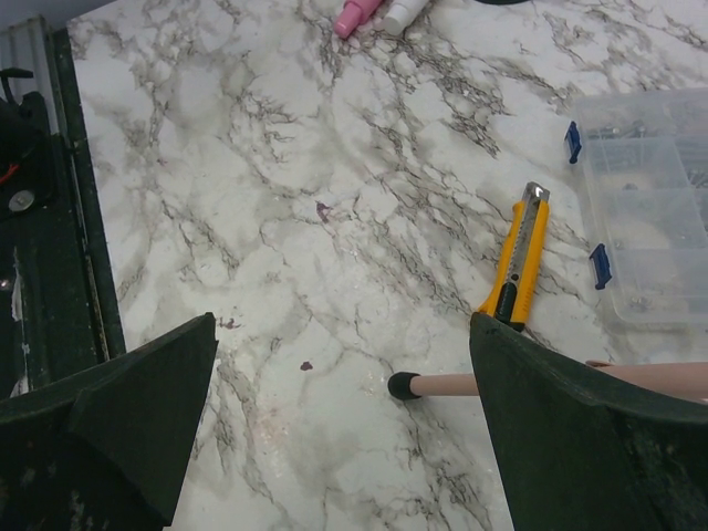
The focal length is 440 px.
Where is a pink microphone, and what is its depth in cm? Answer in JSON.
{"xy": [347, 21], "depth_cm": 50.1}
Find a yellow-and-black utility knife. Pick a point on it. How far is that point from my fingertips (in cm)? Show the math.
Where the fingertips would meet: at (340, 325), depth ≈ 14.9 cm
Yellow-and-black utility knife: at (507, 303), depth ≈ 32.2 cm
Ahead = object depth - fingertip depth = 32.2 - 14.9 = 17.3 cm
Right of the fingertips ≈ 11.7 cm
Down from the fingertips ≈ 0.6 cm
Distance = √(ahead² + right² + down²) = √(17.3² + 11.7² + 0.6²) = 20.9 cm
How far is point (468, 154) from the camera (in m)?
0.41
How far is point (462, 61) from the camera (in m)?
0.47
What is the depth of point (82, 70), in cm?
57.7
